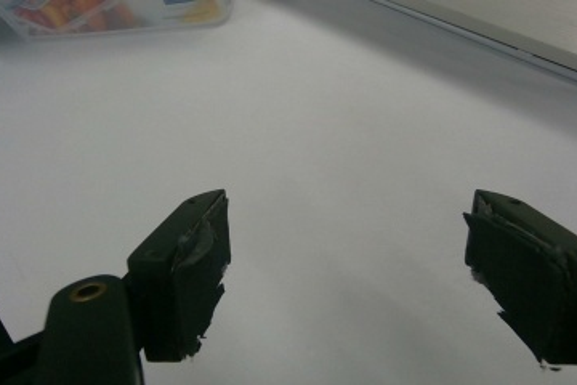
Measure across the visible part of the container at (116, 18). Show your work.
Real span: about 16.9 cm
Opposite edges: (4, 19), (226, 19)
Span in the image = 226 - 4 = 222 px
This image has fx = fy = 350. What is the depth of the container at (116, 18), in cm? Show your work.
Distance = focal length * real span / span in the image = 350 * 16.9 / 222 = 26.6 cm
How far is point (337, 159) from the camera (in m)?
0.200
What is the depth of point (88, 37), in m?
0.284
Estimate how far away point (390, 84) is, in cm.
22.5
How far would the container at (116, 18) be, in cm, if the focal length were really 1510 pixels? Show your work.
Distance = focal length * real span / span in the image = 1510 * 16.9 / 222 = 115.0 cm
